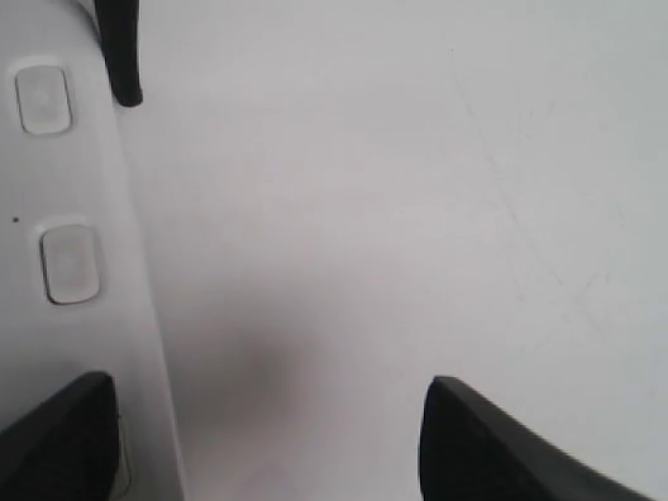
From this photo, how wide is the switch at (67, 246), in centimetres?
About 1.1 cm.
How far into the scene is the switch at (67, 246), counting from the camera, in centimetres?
About 13.7 cm.
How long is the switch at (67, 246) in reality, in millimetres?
About 17 mm.
